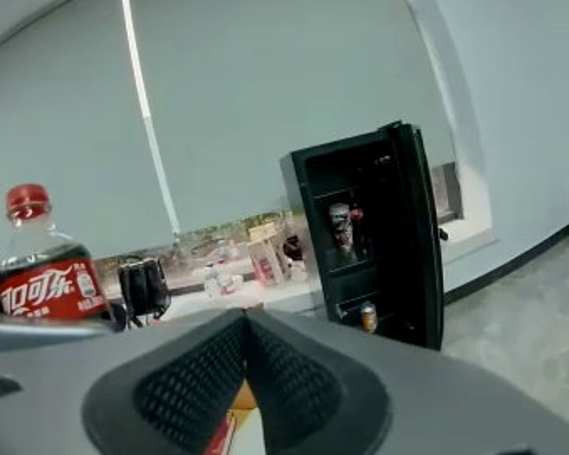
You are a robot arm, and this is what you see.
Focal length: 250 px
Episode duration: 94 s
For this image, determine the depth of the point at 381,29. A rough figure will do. 47 inches
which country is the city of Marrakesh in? Morocco
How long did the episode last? The episode lasted 94 s.
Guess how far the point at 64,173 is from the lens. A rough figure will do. 46 inches
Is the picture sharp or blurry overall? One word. Blurry
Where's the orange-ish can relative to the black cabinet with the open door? Inside it, near the bottom
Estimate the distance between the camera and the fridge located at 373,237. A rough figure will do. 45 inches
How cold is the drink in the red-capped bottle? Can't tell its temperature from a photo.
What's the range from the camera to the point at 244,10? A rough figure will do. 43 inches
